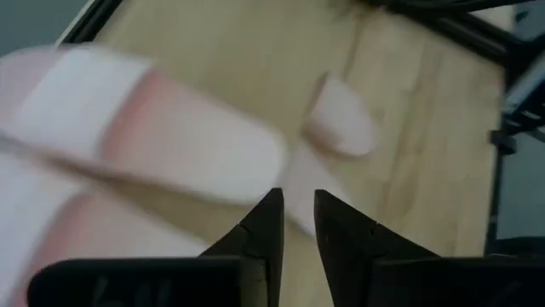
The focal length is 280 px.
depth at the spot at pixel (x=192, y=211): 24.7 cm
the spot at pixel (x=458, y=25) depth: 58.9 cm
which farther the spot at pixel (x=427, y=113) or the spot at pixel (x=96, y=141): the spot at pixel (x=427, y=113)
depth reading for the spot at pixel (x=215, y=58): 29.8 cm
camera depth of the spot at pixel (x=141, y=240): 21.0 cm
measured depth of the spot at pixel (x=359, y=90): 50.8 cm
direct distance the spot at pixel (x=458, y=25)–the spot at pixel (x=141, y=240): 71.7 cm
